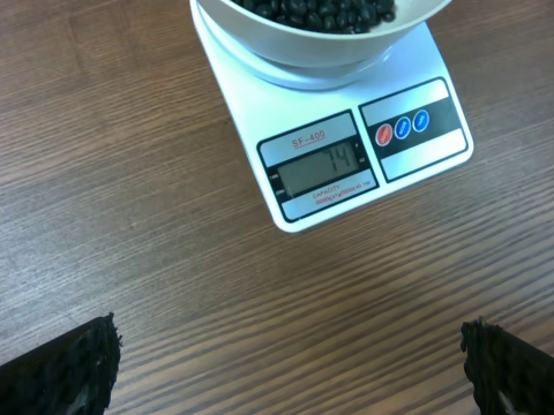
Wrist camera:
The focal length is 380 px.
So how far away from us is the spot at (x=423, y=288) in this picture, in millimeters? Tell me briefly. Around 257 millimetres.
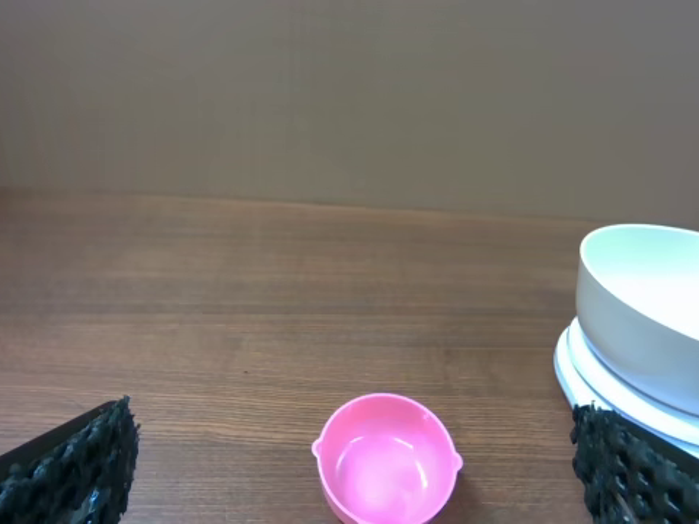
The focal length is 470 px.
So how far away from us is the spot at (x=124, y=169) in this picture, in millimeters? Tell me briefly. Around 609 millimetres.
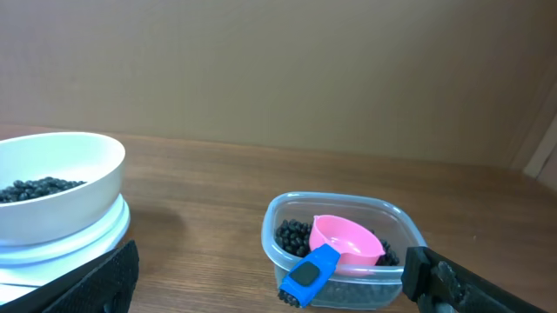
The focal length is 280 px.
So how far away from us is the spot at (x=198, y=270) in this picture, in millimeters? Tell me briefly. Around 314 millimetres.
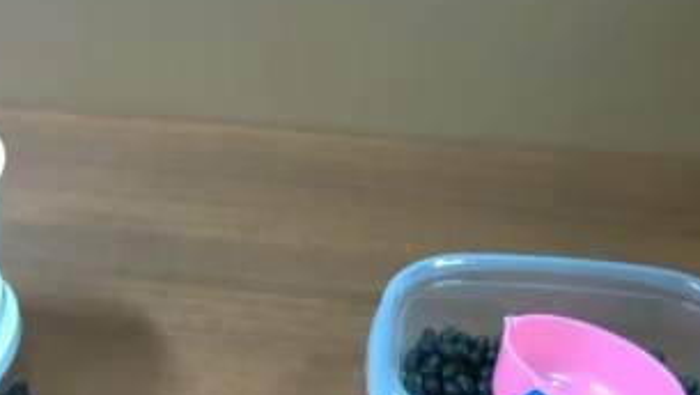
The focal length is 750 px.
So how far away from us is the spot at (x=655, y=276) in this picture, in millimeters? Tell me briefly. Around 328 millimetres.
